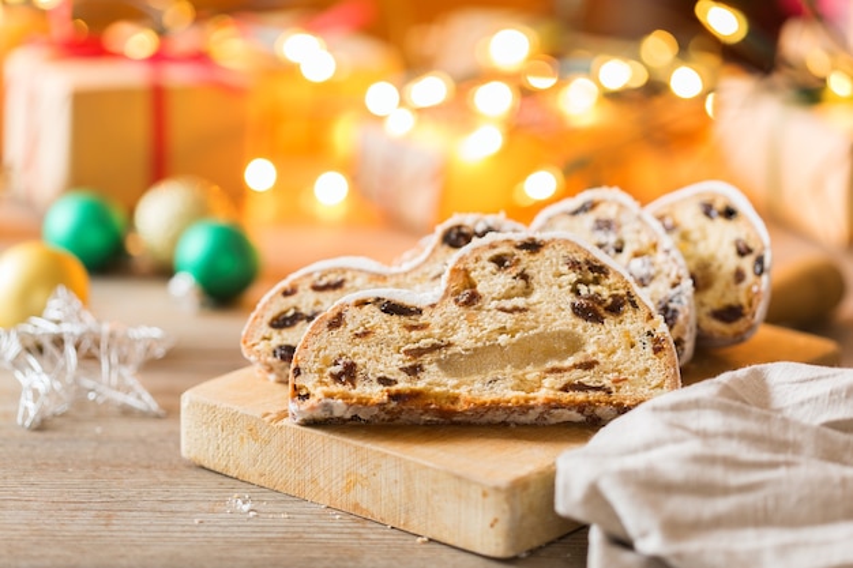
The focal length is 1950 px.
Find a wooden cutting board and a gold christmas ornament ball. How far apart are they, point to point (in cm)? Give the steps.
Wooden cutting board: pixel (421, 461), depth ~ 60.3 cm
Gold christmas ornament ball: pixel (176, 214), depth ~ 91.2 cm
Gap across the image ~ 14.5 cm
Depth gap = 91.2 - 60.3 = 30.9 cm
Total distance = sqrt(gap across the image**2 + depth gap**2) = sqrt(14.5**2 + 30.9**2) = 34.1 cm
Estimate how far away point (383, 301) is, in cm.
63.2
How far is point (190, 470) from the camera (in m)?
0.659
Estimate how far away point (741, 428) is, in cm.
58.0
